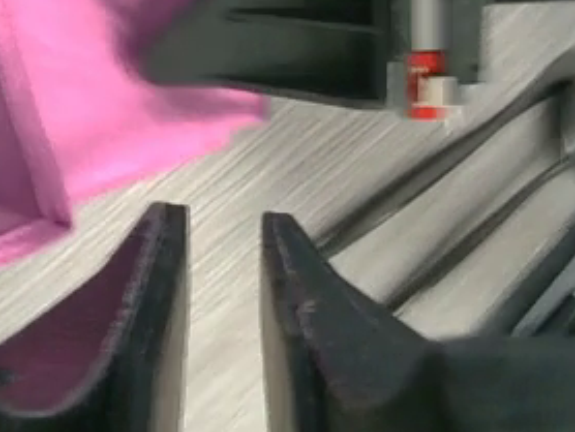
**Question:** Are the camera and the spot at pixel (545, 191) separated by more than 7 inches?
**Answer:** yes

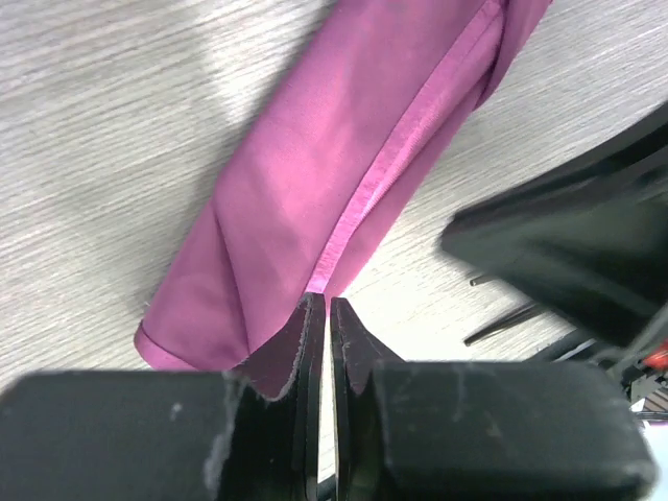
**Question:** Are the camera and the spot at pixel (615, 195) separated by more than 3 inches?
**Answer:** yes

